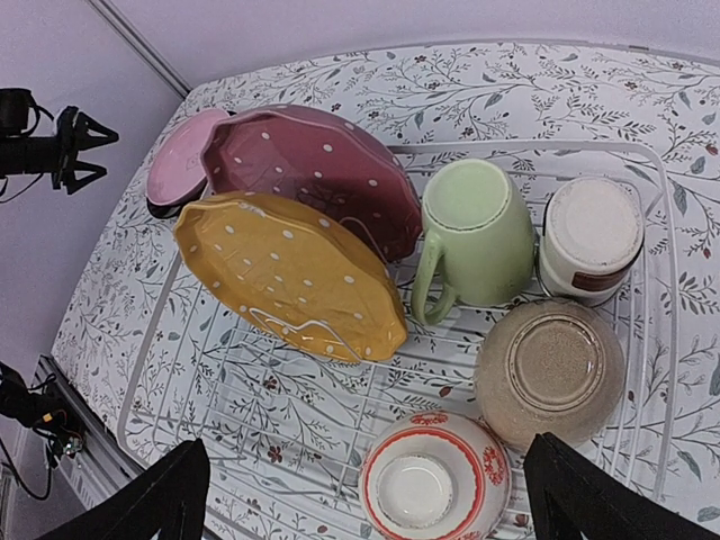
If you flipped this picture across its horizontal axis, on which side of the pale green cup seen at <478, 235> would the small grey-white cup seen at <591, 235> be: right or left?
right
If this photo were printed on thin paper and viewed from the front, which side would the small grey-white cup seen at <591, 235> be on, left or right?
right
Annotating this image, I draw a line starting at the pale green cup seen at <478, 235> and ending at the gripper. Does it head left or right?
left
